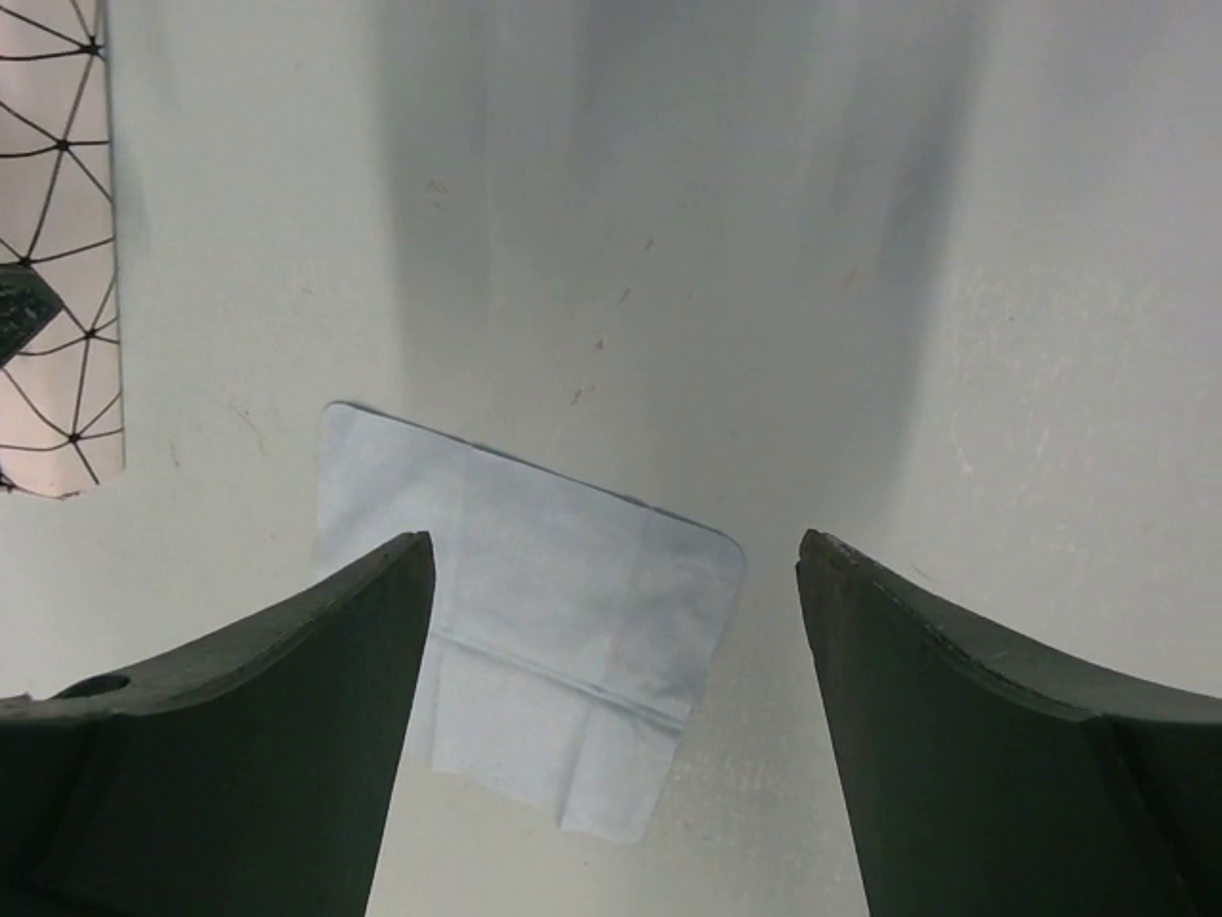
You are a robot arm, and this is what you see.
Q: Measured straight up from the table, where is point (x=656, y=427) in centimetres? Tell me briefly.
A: It's 0.0 centimeters up.
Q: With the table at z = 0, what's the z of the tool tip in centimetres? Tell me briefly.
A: The tips are 5.9 centimeters up.
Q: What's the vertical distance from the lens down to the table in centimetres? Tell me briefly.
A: The camera is at 18.5 centimeters.
